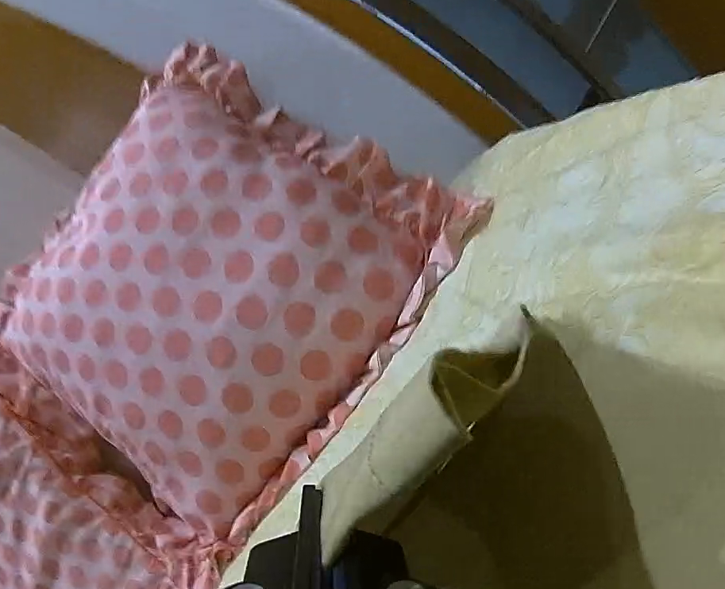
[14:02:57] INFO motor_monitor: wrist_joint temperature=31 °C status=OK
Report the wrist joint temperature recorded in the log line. The wrist joint temperature was 31 °C.
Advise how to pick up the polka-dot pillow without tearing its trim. Grip the body, not the ruffle.
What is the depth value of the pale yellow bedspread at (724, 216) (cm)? Close to 15.9 centimeters.
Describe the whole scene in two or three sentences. A black gripper at the bottom edge is at a piece of khaki-coloured cloth lying on a pale yellow bedspread. To the left is a white pillow with pink polka dots and a ruffled edge, with more matching dotted fabric below it. Behind them is a curved panel in white and orange-brown.
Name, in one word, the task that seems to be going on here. Folding
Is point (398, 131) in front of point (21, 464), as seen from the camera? no
